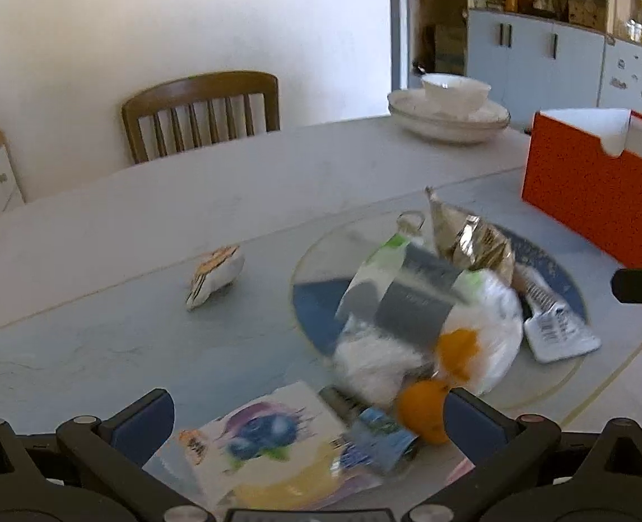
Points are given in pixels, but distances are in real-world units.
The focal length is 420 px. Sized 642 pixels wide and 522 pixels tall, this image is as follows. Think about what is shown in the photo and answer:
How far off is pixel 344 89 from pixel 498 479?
146.6cm

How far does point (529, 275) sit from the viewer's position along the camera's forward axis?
0.32m

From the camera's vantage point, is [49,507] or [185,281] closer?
[49,507]

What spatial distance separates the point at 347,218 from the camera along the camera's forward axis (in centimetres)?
42.8

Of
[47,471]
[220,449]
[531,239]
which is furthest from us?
[531,239]

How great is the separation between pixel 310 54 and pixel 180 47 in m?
0.42

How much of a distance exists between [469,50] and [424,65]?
0.53 m

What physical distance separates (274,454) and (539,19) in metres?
2.56

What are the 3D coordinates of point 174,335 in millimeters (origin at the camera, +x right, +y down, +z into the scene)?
(-109, 54, 296)

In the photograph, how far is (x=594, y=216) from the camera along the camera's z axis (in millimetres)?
369

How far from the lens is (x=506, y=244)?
0.28 metres

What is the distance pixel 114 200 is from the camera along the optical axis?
1.631 ft

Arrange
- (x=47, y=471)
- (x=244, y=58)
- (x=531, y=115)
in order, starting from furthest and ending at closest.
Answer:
(x=531, y=115) → (x=244, y=58) → (x=47, y=471)

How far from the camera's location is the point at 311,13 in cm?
118.3

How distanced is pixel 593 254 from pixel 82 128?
1.24 meters

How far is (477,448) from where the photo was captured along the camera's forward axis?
0.10 meters

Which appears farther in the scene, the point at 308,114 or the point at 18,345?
the point at 308,114

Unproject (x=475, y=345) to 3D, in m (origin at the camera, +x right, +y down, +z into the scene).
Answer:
(0.088, 0.047, 0.224)

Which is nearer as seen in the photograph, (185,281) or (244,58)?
(185,281)

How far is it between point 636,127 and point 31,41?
4.517 ft

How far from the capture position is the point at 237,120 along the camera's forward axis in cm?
120.3

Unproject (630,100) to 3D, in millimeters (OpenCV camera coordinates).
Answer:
(1525, -824, 1543)

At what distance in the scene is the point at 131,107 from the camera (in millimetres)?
1029
